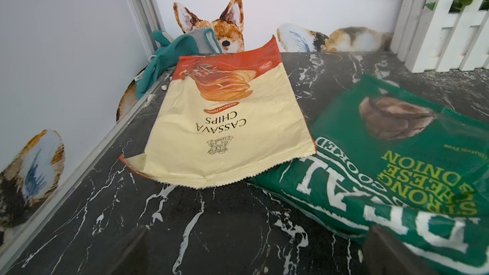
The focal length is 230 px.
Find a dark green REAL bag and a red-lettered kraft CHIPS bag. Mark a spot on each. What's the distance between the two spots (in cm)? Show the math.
Dark green REAL bag: pixel (410, 167), depth ~ 19.4 cm
Red-lettered kraft CHIPS bag: pixel (229, 128), depth ~ 27.9 cm
Difference in the image plane ~ 17.0 cm
Depth difference = 27.9 - 19.4 = 8.5 cm
Distance = sqrt(difference in the image plane**2 + depth difference**2) = sqrt(17.0**2 + 8.5**2) = 19.0 cm
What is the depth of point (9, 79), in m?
0.246
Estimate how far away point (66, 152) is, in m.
0.314
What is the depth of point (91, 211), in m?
0.224
